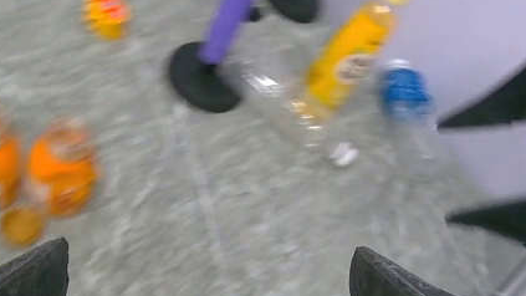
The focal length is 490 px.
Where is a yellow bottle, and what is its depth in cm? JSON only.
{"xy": [345, 60], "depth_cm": 60.5}
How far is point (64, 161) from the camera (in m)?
0.433
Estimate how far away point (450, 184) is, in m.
0.742
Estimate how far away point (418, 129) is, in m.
0.768
